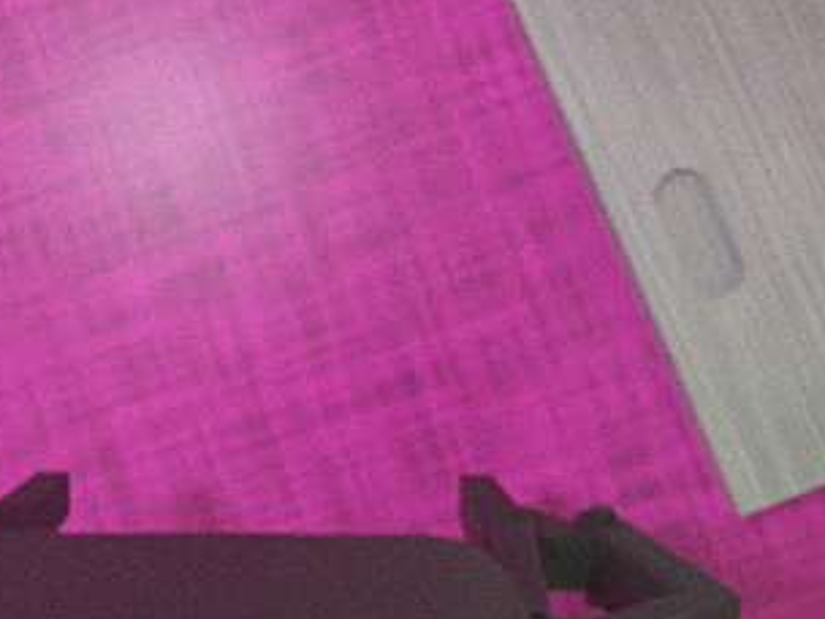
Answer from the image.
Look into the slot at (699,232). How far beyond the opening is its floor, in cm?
0.6 cm
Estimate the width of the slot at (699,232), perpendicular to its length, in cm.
1.3 cm
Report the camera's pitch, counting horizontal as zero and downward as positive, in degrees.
87 degrees
